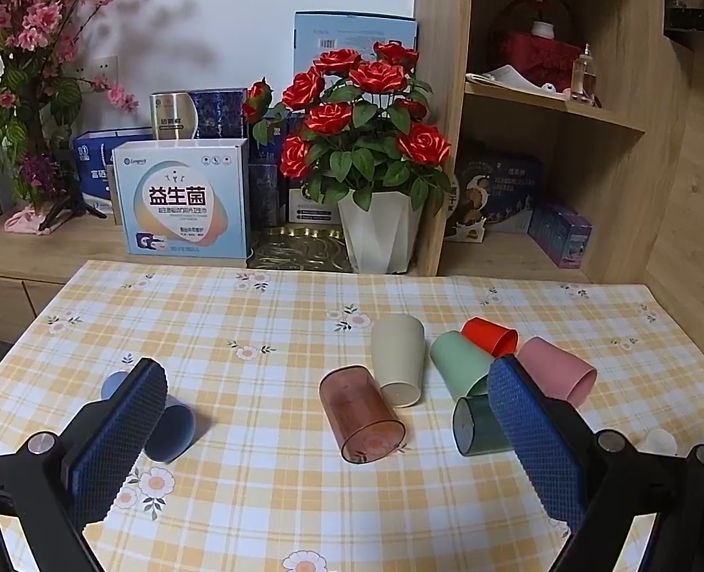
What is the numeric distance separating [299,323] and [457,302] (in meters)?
0.275

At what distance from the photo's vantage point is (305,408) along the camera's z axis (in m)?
0.461

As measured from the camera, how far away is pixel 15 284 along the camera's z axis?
68.2 centimetres

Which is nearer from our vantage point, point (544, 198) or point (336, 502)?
point (336, 502)

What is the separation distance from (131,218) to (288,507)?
0.659 meters

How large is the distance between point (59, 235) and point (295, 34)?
0.772m

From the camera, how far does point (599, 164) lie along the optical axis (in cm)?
75.8

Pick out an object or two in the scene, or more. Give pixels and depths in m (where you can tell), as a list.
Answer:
- pink blossom arrangement (17,28)
- beige cup (397,358): 0.469 m
- blue cup (172,427): 0.389 m
- clear brown cup (363,414)

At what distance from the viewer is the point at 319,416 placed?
454mm

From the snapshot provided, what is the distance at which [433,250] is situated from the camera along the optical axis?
0.707 meters

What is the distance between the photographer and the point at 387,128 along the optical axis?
0.570 meters

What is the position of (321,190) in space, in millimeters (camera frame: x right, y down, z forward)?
(-50, -156, 638)

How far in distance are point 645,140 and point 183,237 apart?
968mm

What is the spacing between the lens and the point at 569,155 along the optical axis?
2.886 ft

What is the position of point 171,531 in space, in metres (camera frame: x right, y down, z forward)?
(-0.164, 0.240, 0.300)

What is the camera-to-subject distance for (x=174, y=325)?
1.845 feet

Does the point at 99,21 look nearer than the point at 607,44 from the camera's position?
No

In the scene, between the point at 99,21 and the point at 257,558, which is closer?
the point at 257,558
